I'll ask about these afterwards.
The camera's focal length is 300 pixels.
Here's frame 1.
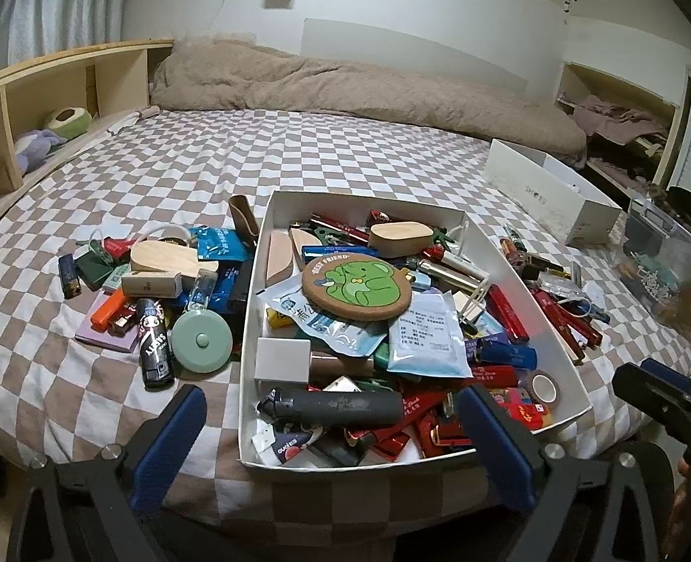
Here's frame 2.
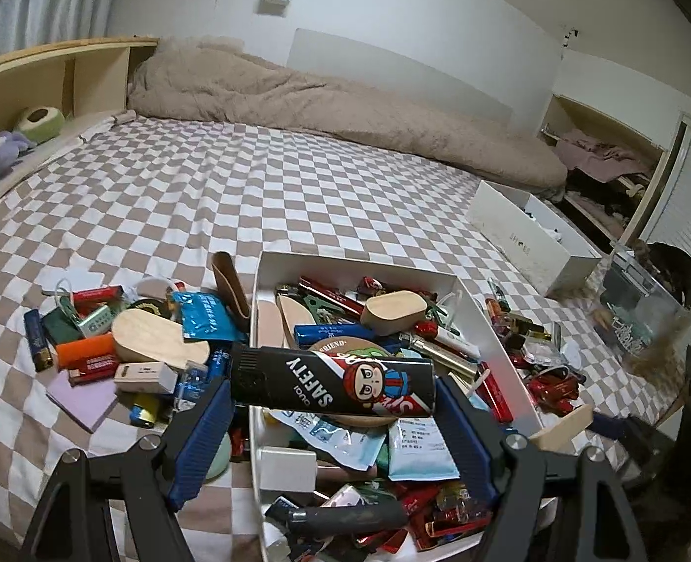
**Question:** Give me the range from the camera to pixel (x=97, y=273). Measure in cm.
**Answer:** 27.2

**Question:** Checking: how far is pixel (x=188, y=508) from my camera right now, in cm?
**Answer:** 14.4

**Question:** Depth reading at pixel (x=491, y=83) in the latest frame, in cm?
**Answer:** 118.0

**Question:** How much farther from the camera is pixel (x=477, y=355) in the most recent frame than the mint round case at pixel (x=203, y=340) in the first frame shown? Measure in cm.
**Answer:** 12.6

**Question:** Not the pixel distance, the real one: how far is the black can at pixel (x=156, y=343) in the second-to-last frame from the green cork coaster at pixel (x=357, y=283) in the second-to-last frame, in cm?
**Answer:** 17.5

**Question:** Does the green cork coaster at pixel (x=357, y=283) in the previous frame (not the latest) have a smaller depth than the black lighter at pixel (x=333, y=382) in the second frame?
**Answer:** No

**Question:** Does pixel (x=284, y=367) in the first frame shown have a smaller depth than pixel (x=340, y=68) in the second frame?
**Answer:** Yes

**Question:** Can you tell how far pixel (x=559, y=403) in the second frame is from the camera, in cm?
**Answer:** 30.2

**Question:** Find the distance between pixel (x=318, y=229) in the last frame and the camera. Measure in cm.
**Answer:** 49.0

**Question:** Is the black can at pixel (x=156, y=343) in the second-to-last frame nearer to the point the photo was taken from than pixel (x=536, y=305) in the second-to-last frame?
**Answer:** Yes

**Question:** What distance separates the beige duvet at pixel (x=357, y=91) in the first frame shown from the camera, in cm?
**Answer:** 97.0

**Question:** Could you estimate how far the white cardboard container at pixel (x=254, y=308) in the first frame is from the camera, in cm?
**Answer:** 22.0

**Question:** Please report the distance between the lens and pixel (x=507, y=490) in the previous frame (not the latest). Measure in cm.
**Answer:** 6.3

